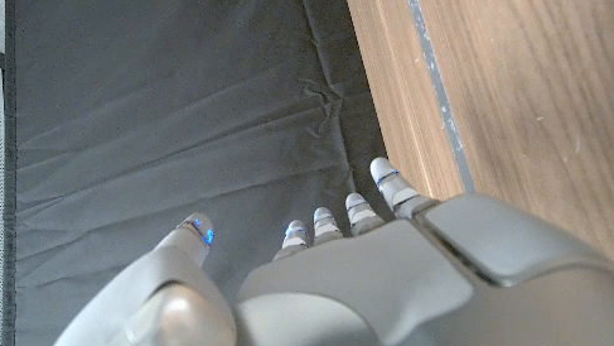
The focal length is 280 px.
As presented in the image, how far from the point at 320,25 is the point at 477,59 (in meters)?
0.426

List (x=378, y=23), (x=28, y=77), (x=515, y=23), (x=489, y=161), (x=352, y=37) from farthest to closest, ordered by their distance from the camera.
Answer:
(x=28, y=77) > (x=352, y=37) > (x=378, y=23) > (x=489, y=161) > (x=515, y=23)

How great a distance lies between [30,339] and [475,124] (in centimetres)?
85.1

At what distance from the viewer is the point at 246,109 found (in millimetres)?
556

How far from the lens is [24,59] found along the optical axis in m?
0.661

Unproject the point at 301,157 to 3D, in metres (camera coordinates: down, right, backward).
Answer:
(-0.027, -0.012, -0.527)

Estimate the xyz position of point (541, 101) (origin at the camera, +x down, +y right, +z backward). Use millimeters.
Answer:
(-33, 118, -154)

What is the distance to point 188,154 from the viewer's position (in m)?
0.558

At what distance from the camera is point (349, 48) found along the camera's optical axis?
0.548 meters

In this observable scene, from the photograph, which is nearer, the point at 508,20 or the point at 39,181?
the point at 508,20

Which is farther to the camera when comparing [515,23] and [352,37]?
[352,37]

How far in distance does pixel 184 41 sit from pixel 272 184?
1.197 feet

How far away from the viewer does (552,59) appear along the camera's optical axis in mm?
141

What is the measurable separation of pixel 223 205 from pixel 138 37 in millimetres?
428

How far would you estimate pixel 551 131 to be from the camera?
0.152 meters

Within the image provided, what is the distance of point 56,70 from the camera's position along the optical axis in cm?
64.1

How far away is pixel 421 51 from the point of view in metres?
0.280

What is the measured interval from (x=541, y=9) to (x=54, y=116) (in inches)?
33.97

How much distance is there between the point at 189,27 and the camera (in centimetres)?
60.5

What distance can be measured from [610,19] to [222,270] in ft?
1.730

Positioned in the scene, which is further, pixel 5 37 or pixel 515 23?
pixel 5 37

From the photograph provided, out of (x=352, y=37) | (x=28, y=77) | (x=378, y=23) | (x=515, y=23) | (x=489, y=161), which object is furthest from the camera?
(x=28, y=77)

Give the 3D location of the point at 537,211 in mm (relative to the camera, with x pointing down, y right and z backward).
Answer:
(20, 132, -176)
